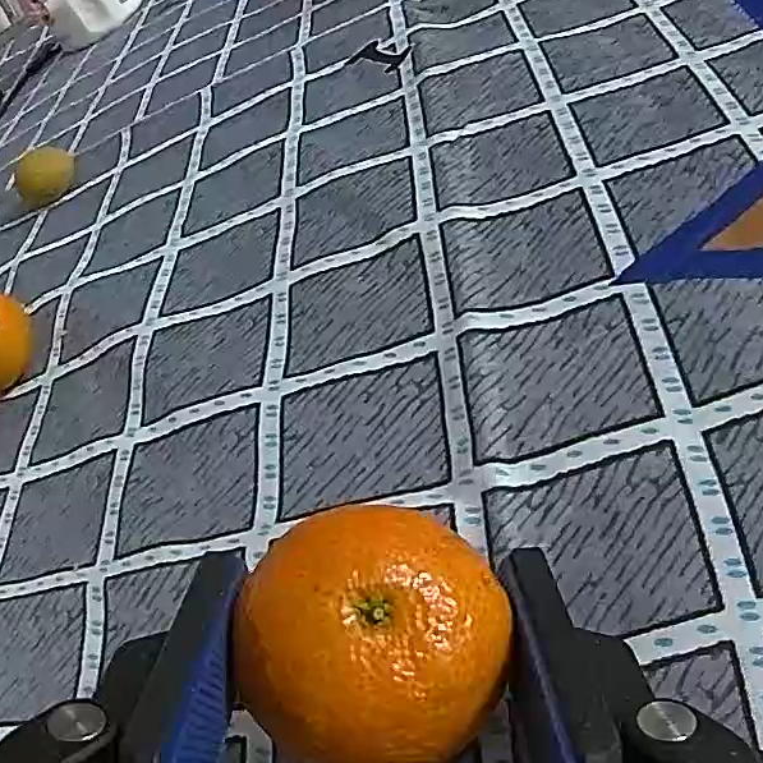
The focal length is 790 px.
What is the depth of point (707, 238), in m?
0.157
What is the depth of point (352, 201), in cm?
21.8
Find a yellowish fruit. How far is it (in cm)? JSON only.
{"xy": [42, 173], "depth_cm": 31.0}
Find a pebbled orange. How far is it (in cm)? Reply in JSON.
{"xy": [368, 634], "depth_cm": 9.2}
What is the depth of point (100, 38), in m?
0.484
